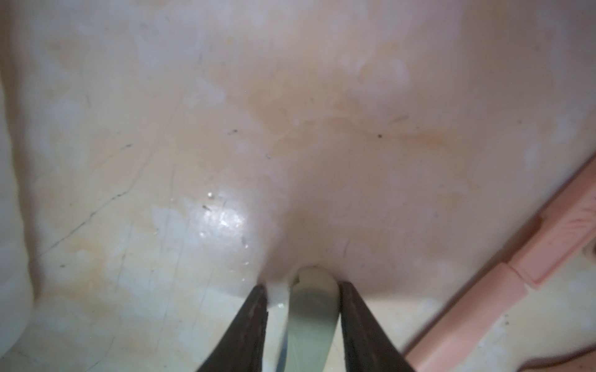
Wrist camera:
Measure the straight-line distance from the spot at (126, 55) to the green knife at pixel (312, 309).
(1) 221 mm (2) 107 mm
2
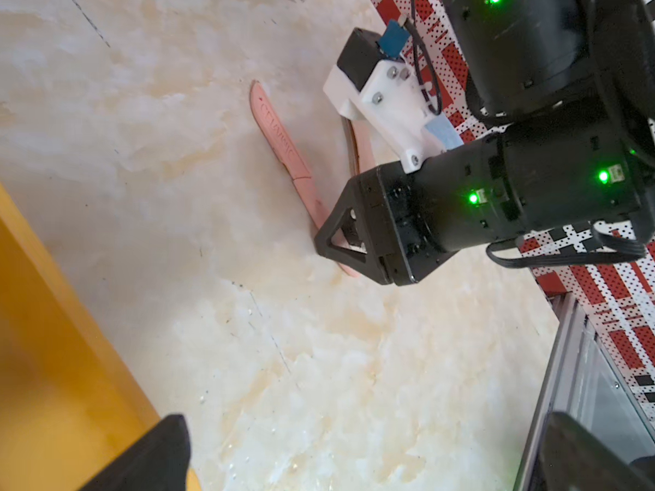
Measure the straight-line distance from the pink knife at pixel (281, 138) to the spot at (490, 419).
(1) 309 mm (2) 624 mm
1
